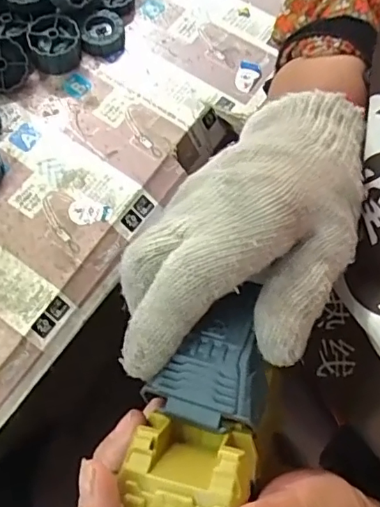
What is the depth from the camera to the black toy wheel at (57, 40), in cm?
41.8
